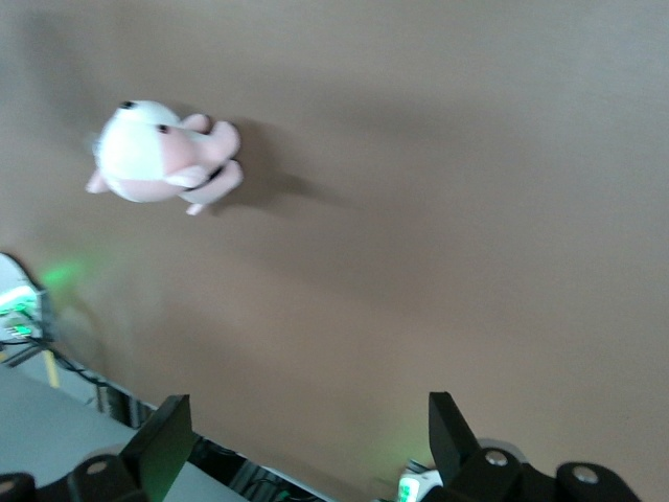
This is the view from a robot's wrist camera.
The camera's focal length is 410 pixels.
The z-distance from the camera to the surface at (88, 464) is 103 mm.
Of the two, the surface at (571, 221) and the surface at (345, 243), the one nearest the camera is the surface at (571, 221).
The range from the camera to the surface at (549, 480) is 102 mm.
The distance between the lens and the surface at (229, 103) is 545 mm.
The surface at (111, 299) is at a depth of 820 mm.
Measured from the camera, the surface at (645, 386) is 475 mm away.
